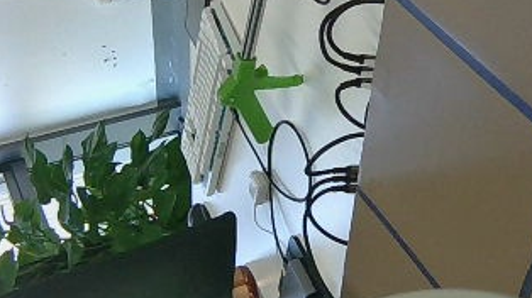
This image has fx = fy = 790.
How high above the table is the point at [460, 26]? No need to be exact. 0 mm
